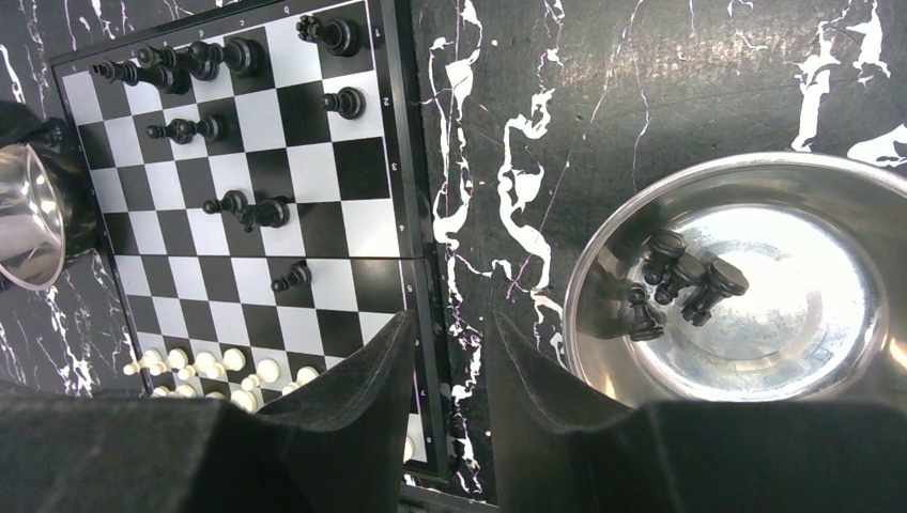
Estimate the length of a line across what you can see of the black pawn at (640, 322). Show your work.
Physical span ≈ 2.4 cm
Edge pixels: (627, 293), (649, 340)
Span in the image = √((649 − 627)² + (340 − 293)²) = 52 px
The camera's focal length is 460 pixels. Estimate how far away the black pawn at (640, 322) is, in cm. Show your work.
Distance = focal length × physical span ÷ span in the image = 460 × 2.4 ÷ 52 = 21.2 cm
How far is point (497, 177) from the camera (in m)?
0.232
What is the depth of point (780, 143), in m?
0.182
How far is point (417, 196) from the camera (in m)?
0.238
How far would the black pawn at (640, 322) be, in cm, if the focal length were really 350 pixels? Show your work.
Distance = focal length × physical span ÷ span in the image = 350 × 2.4 ÷ 52 = 16.2 cm
